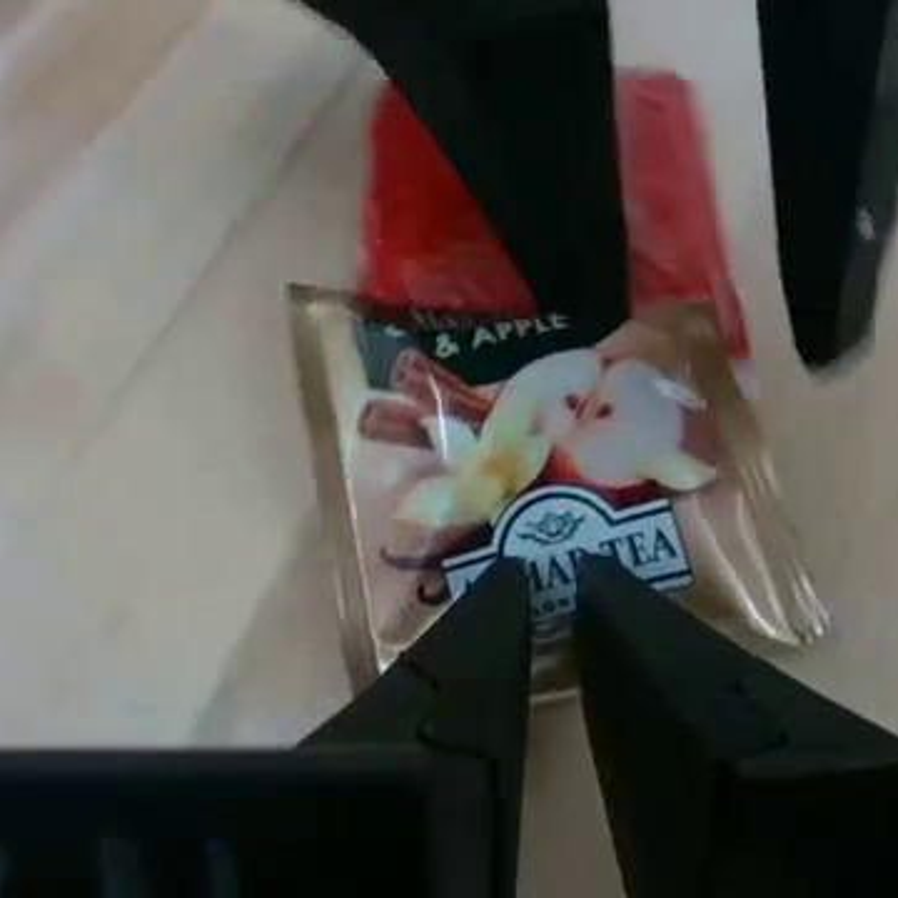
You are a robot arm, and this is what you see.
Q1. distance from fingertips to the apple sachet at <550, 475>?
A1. 17 mm away.

